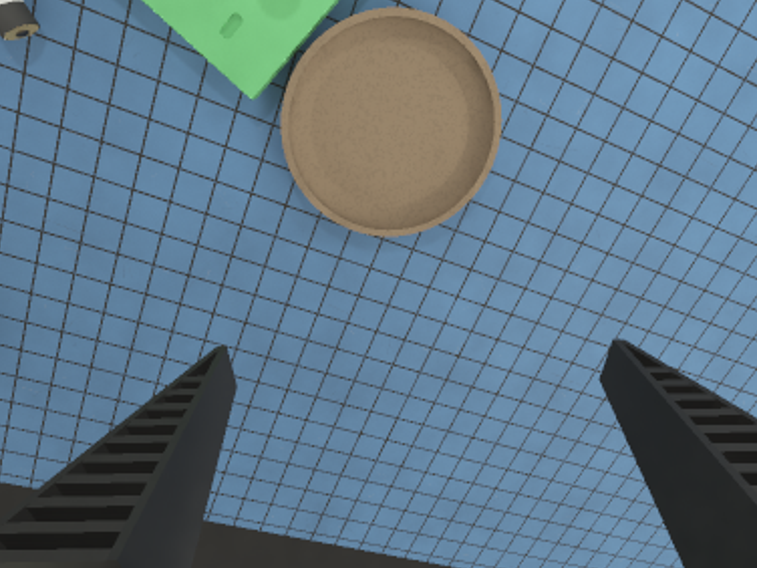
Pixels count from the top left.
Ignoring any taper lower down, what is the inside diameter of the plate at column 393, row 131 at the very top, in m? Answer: 0.14
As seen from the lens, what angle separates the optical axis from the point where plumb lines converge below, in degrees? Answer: 26
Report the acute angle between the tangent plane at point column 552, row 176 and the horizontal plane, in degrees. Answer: 0
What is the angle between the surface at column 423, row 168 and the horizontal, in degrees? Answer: 0
